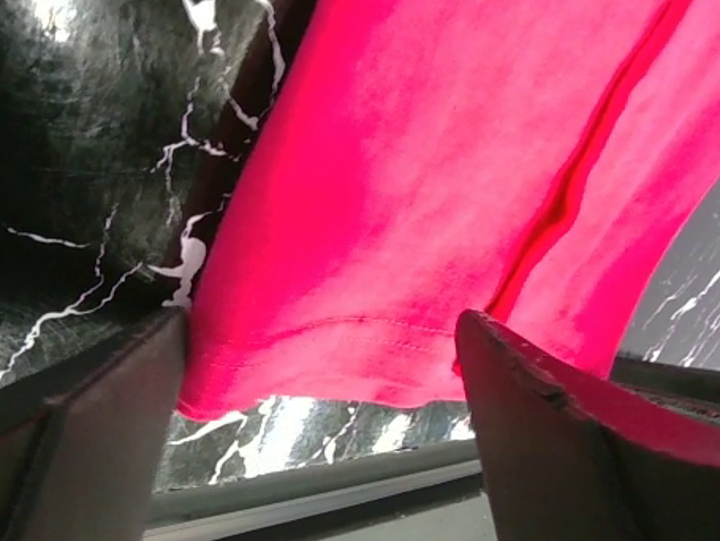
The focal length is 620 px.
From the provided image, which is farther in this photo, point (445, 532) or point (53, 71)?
point (445, 532)

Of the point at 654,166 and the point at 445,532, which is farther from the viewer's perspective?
the point at 445,532

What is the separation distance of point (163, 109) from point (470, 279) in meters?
0.114

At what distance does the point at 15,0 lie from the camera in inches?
3.68

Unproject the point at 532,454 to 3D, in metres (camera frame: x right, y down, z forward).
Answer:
(0.027, 0.029, 0.101)

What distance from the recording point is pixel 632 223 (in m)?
0.244

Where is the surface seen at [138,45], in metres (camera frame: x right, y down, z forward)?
(-0.041, -0.041, 0.109)

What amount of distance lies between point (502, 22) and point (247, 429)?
0.135m

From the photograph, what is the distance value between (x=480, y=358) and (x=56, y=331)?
0.301ft

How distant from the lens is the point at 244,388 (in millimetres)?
157

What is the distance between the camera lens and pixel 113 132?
0.376ft

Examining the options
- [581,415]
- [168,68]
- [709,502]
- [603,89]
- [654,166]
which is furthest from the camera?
[654,166]

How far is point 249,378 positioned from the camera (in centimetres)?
15.6

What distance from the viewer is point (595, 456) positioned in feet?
0.259

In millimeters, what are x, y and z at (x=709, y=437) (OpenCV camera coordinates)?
(43, 20, 79)

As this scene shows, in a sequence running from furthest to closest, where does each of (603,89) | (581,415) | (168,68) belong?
(603,89)
(168,68)
(581,415)

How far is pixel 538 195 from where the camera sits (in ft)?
0.636

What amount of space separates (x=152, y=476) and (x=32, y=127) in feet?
0.246

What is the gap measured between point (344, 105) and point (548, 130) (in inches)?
2.99

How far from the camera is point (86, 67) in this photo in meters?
0.105

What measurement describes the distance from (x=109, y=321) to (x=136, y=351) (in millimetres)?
27

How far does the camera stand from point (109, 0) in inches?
4.01

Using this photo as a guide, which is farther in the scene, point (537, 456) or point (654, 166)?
point (654, 166)
